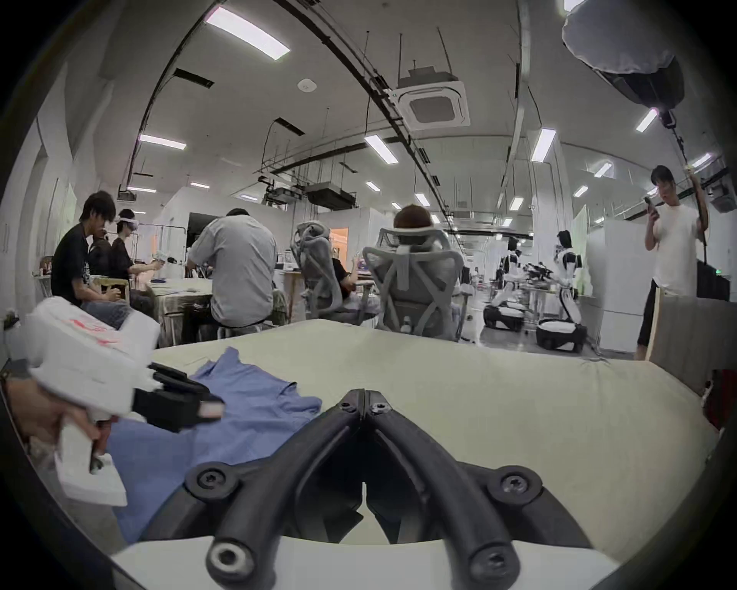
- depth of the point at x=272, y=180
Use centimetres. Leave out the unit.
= 637.1
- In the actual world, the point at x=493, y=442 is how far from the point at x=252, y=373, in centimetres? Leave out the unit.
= 60.1
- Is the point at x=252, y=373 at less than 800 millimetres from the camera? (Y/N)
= Y
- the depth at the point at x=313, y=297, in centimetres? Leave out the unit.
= 162.9
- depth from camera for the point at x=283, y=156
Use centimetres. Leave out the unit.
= 620.1
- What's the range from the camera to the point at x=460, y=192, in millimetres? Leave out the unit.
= 7381
